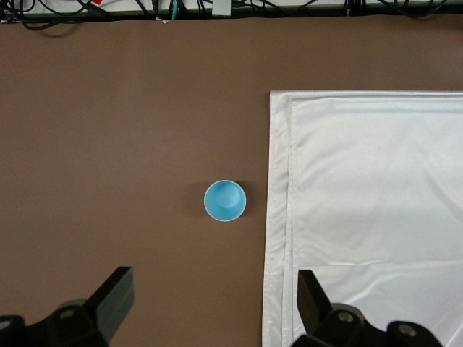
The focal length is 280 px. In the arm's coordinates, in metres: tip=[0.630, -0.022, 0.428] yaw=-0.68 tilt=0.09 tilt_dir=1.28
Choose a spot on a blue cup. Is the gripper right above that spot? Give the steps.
Blue cup: pixel (224, 198)
Spot straight below the gripper: (236, 204)
Gap right in the picture ≈ -0.025 m
Gap up in the picture ≈ 0.013 m
Picture right, in the arm's axes = (cos(yaw), sin(yaw)) = (cos(-0.68), sin(-0.68)) = (0.778, -0.629)
Picture up, in the arm's axes = (-sin(yaw), cos(yaw)) = (0.629, 0.778)
Move = gap right × picture right + gap up × picture up = -0.025 × (0.778, -0.629) + 0.013 × (0.629, 0.778) = (-0.011, 0.026) m
New position = tip + move = (0.630, -0.022) + (-0.011, 0.026) = (0.619, 0.004) m
Distance to move = √((-0.011)² + 0.026²) = 0.028 m
Lined up (within 0.02 m)? 0.028 ≥ 0.02, so no
